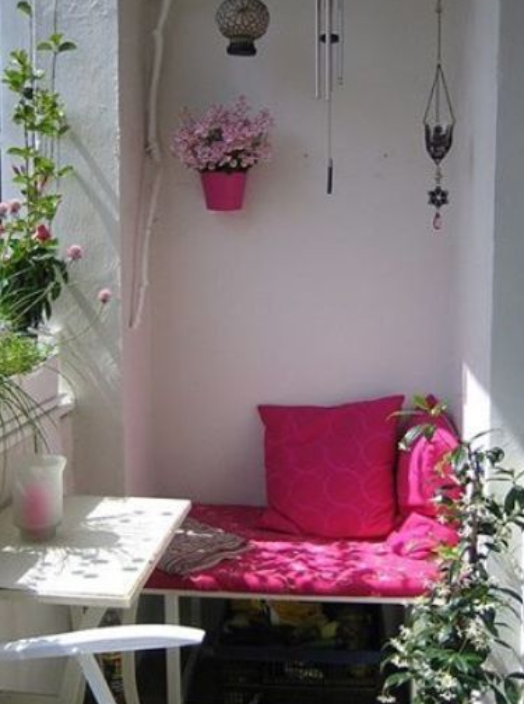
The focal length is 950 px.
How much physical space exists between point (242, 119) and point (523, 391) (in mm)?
1414

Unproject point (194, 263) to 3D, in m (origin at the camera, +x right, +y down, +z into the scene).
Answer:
(-0.25, -0.33, 3.54)

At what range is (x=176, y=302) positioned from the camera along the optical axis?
11.7 ft

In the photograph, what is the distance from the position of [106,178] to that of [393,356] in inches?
49.1

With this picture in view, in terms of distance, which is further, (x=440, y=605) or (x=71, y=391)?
(x=71, y=391)

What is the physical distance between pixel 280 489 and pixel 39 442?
0.98m

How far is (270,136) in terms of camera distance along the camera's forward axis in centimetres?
344

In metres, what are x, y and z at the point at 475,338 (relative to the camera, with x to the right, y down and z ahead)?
(0.63, -0.04, 2.83)

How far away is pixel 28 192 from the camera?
290 cm

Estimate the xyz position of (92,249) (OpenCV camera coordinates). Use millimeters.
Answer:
(-541, -329, 3016)

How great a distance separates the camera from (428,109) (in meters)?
3.41

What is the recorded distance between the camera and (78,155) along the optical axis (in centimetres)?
299

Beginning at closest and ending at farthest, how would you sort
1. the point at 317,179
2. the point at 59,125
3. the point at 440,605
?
the point at 440,605
the point at 59,125
the point at 317,179

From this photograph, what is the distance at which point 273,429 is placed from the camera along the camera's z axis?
11.4ft

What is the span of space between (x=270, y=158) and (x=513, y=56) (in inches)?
45.2

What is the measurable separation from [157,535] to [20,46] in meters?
1.68

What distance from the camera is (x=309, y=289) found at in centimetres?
352

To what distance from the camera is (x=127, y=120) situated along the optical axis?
10.2 ft

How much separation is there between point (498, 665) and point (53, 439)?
1.44 metres

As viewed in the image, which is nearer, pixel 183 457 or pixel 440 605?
pixel 440 605

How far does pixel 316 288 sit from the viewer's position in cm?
352

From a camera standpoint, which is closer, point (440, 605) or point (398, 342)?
point (440, 605)

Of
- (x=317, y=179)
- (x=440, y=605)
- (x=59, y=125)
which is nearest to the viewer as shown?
(x=440, y=605)
